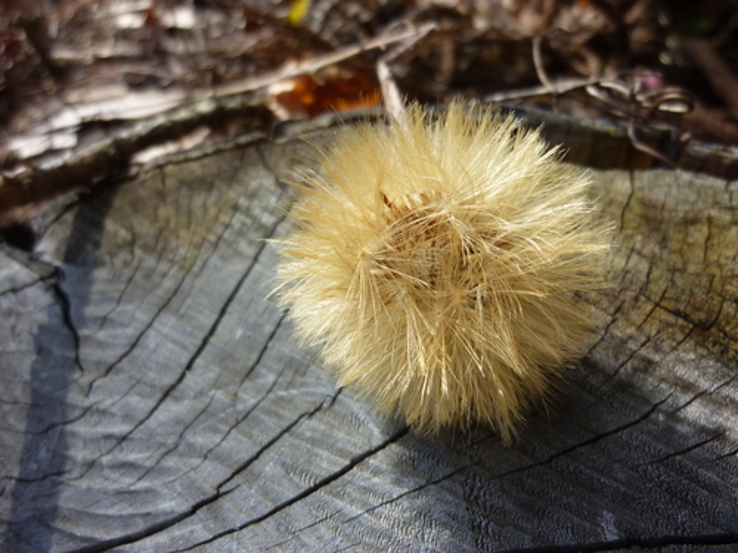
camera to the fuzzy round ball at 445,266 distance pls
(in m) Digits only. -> 0.092
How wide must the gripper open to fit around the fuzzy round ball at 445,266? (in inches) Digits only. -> 1.6
